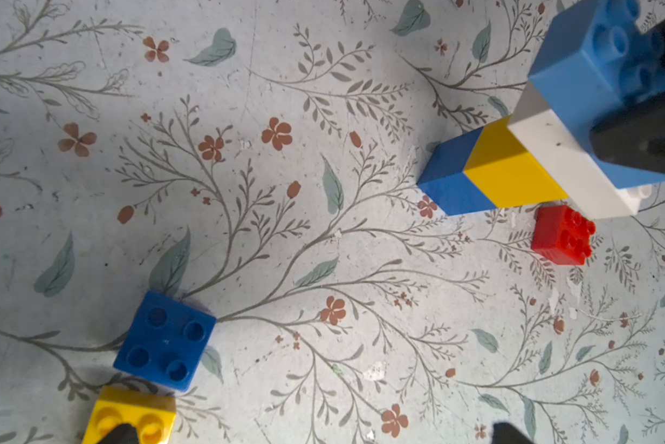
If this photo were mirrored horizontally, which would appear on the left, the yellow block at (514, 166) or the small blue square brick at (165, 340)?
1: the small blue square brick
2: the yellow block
2

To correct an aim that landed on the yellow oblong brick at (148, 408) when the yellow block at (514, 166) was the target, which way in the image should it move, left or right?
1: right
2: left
1

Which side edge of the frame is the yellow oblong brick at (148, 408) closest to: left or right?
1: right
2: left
2

